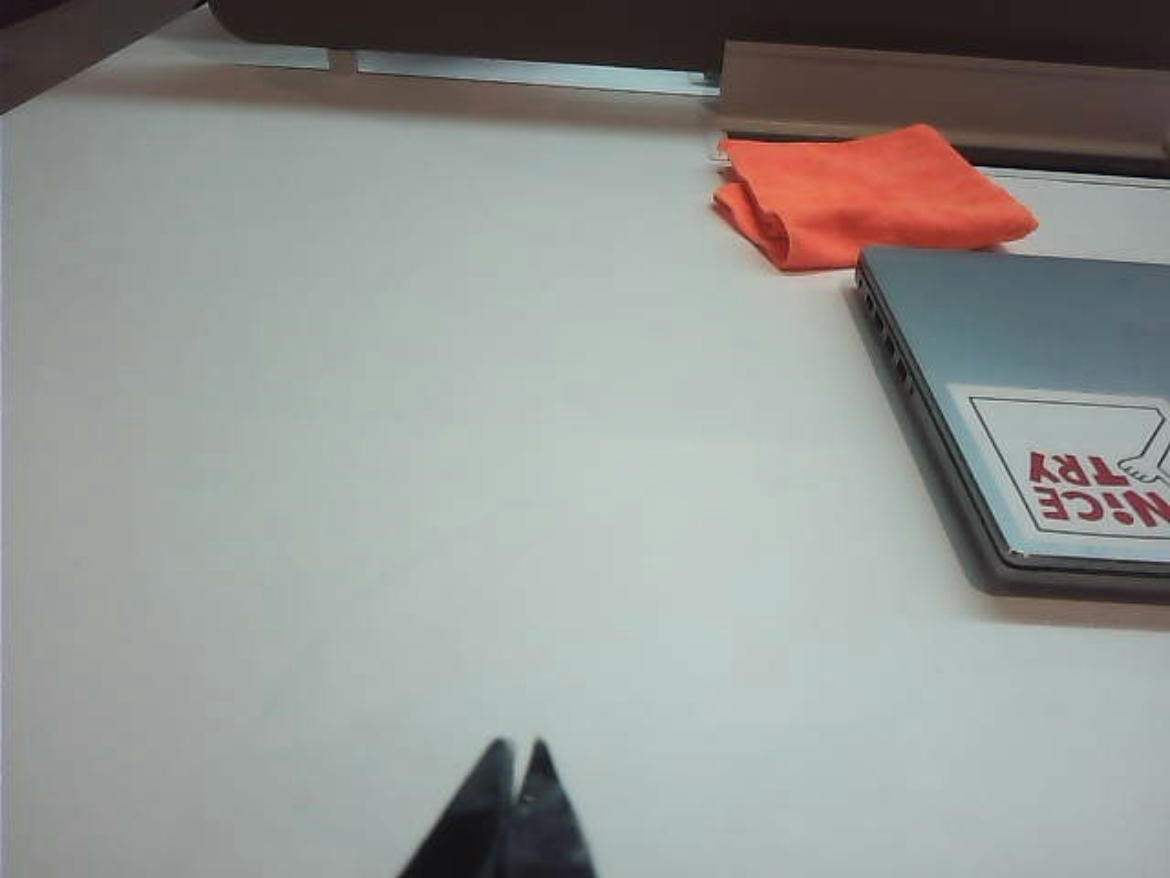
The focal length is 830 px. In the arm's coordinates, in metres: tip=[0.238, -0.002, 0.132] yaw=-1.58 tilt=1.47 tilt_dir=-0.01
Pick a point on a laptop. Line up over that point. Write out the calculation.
Laptop: pixel (1030, 361)
Going straight down, the gripper lands: below the picture
Error right in the picture ≈ 0.196 m
Error up in the picture ≈ 0.263 m
Picture right, in the arm's axes = (cos(yaw), sin(yaw)) = (cos(-1.58), sin(-1.58)) = (-0.009, -1.000)
Picture up, in the arm's axes = (-sin(yaw), cos(yaw)) = (1.000, -0.009)
Move = error right × picture right + error up × picture up = 0.196 × (-0.009, -1.000) + 0.263 × (1.000, -0.009) = (0.261, -0.198) m
Target = tip + move = (0.238, -0.002) + (0.261, -0.198) = (0.499, -0.200) m
Distance to move = √(0.261² + (-0.198)²) = 0.328 m
Lined up before the move (within 0.02 m)? 0.328 ≥ 0.02, so no
